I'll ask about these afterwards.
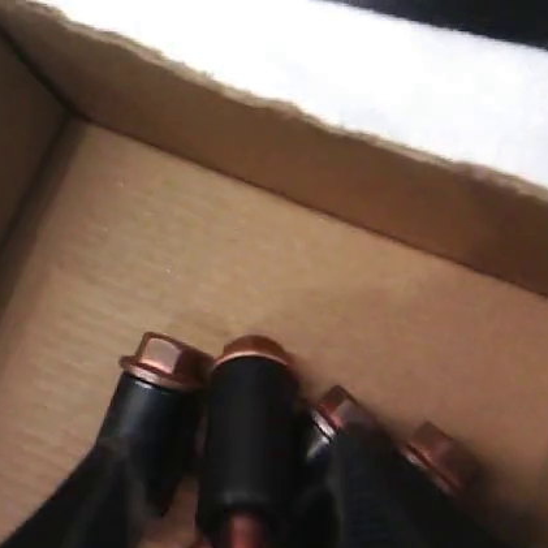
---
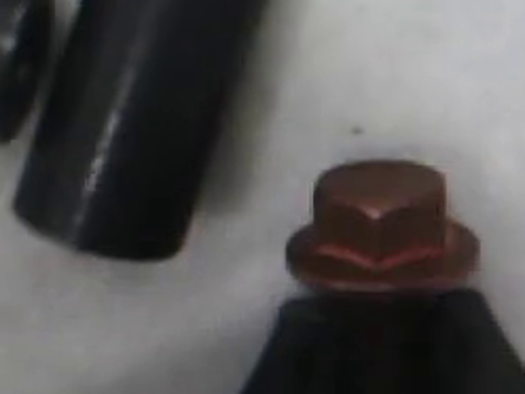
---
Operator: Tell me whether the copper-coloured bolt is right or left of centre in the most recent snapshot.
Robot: right
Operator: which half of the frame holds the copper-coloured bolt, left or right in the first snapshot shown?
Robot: left
